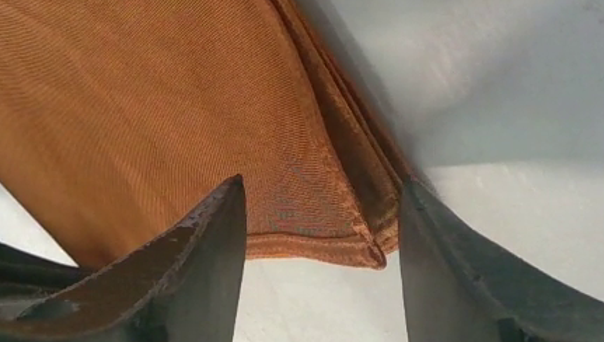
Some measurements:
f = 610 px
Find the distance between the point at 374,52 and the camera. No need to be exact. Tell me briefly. The point at 374,52 sits about 0.14 metres away.
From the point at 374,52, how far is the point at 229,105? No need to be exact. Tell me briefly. Roughly 0.06 metres.
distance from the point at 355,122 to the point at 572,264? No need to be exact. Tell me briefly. About 0.06 metres apart.
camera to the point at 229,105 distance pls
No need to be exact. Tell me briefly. About 0.18 metres.
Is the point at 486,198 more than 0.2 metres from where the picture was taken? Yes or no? No.
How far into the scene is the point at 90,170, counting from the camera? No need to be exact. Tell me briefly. Somewhere near 0.28 metres.
